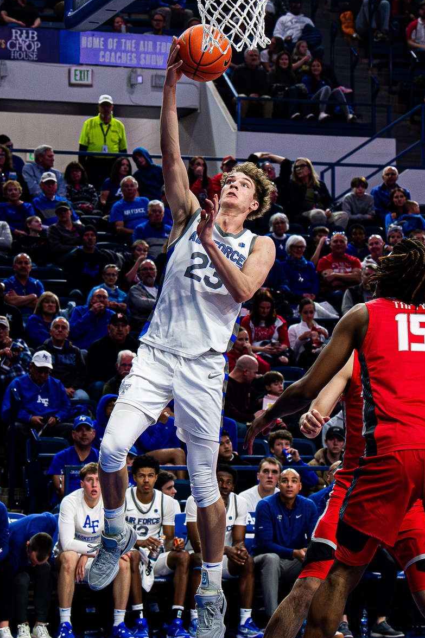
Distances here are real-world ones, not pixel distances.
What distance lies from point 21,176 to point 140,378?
9754 mm

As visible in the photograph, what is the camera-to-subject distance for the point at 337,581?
14.9 feet

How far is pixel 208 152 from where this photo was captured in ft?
62.5

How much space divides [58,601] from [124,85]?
1129cm

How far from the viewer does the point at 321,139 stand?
18.5 metres

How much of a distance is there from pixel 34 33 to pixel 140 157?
15.5 ft

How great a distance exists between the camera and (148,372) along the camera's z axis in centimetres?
538

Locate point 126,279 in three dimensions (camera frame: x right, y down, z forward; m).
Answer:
(-1.00, -0.47, 12.48)

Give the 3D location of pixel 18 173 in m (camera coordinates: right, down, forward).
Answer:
(-2.73, -2.04, 14.99)

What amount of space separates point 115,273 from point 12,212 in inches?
77.0

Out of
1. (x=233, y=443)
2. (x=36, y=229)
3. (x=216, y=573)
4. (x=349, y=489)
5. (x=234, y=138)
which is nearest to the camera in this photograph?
(x=349, y=489)

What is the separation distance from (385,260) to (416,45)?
16832 millimetres

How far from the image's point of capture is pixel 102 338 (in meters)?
11.2

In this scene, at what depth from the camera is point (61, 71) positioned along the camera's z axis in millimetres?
18310

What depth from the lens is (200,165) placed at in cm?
1394

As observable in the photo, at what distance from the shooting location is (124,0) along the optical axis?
612cm

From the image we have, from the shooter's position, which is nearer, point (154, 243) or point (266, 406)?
point (266, 406)

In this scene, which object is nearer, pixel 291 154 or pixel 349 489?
pixel 349 489

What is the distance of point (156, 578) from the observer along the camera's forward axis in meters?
9.50

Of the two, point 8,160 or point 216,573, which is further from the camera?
point 8,160

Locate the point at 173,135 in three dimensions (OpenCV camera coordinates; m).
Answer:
(-0.20, -0.93, 5.43)

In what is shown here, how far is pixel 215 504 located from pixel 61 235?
25.9ft

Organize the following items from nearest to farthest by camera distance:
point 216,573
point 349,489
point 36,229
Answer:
point 349,489 < point 216,573 < point 36,229
